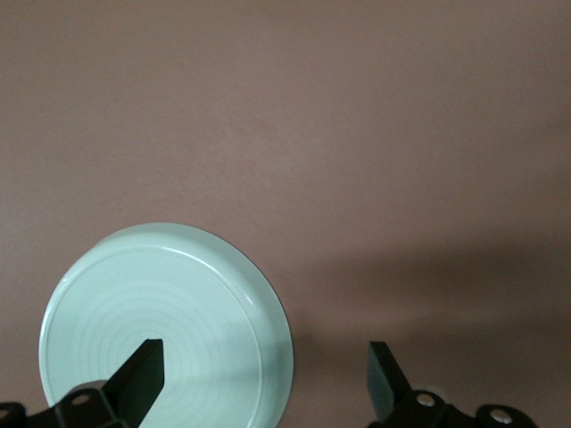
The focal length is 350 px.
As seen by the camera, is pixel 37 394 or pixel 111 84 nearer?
pixel 111 84

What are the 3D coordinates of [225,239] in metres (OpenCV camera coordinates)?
(-0.042, 0.014, 0.231)

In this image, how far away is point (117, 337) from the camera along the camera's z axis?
22.8 centimetres

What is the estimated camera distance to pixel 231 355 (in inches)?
8.40

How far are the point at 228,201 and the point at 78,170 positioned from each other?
115 mm

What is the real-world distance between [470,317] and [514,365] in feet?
0.123

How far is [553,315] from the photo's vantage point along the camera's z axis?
0.658 feet

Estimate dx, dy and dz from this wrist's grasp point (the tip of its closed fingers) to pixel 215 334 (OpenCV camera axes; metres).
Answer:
(-0.035, 0.011, 0.050)

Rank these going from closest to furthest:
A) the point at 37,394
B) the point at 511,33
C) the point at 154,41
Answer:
the point at 511,33 → the point at 154,41 → the point at 37,394

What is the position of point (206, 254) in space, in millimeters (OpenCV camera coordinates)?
(-51, 23, 215)

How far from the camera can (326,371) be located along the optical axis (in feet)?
0.738

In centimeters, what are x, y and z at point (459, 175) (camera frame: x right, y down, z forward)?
(10.2, -2.5, 20.5)

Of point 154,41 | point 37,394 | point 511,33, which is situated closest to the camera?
point 511,33

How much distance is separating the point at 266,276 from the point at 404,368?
10.5cm

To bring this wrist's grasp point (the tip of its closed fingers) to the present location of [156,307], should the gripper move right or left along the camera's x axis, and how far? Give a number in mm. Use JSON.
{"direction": "left", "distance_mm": 74}

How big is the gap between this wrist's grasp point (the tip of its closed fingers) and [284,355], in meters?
0.058

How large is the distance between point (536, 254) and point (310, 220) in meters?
0.134

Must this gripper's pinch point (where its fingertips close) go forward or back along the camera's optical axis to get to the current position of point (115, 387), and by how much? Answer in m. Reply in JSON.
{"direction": "back", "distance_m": 0.050}

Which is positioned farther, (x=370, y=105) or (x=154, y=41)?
(x=154, y=41)

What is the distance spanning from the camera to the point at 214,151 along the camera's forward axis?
0.229 m

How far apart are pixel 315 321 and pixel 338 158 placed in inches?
4.16

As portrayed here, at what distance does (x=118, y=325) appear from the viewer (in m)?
0.227

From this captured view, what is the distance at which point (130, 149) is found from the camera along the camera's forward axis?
0.239 metres

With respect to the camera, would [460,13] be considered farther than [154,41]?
No

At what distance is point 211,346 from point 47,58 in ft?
0.765

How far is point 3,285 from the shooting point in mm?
263

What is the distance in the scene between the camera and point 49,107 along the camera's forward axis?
24.8 centimetres
